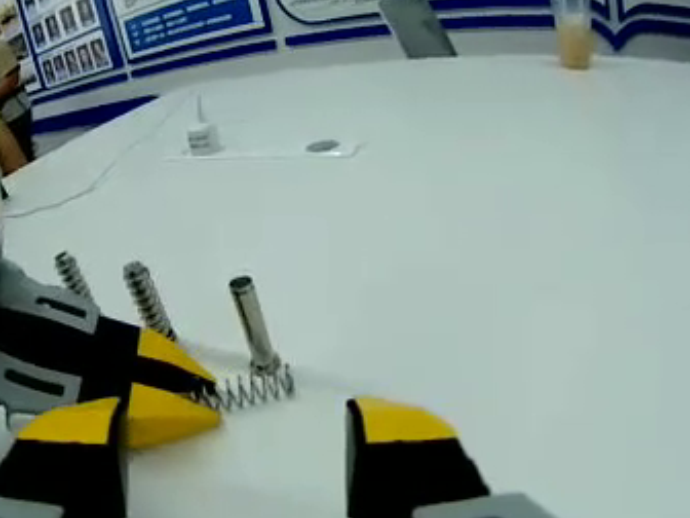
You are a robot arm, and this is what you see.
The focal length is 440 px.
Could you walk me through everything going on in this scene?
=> Yellow-tipped black and grey grippers are working over a large white table, and one of them is holding the end of a loose coil spring. Nearby stand a bare metal pin and two more pins with springs around them. Farther back are a small white bottle-like object, a cup with a tan drink or similar contents, and a wall with blue and white posters.
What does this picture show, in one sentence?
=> Robotic-looking grippers with yellow tips handle a small metal spring beside some upright metal pins on a white table.
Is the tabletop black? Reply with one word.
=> No
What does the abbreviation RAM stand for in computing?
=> Random access memory
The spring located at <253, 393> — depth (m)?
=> 0.21
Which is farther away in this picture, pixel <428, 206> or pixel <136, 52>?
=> pixel <136, 52>
